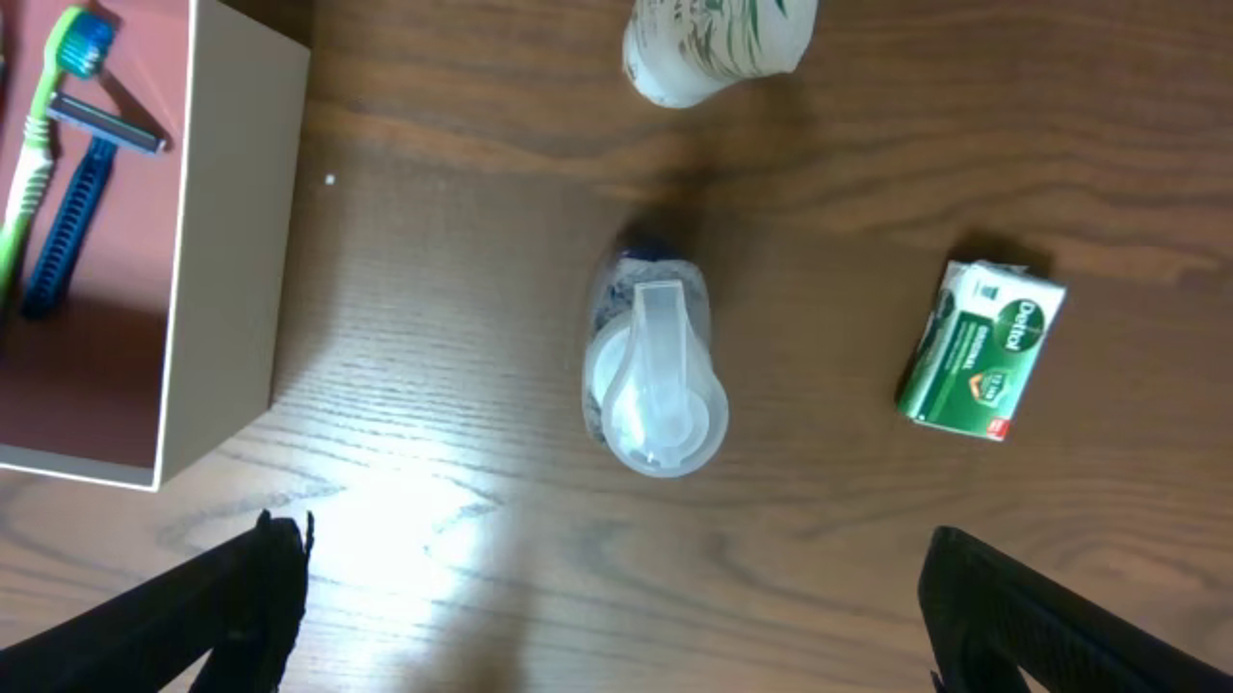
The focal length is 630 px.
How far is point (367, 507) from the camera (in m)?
0.354
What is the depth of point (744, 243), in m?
0.327
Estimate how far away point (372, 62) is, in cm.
30.0
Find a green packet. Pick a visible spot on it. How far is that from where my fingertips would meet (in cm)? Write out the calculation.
Where the fingertips would meet: pixel (609, 573), depth ≈ 9.5 cm
Green packet: pixel (995, 314), depth ≈ 31.2 cm
Forward = object depth − fingertip depth = 31.2 − 9.5 = 21.7 cm
Right of the fingertips ≈ 19.3 cm
Down from the fingertips ≈ -4.9 cm
Total distance = √(forward² + right² + down²) = √(21.7² + 19.3² + (-4.9)²) = 29.5 cm
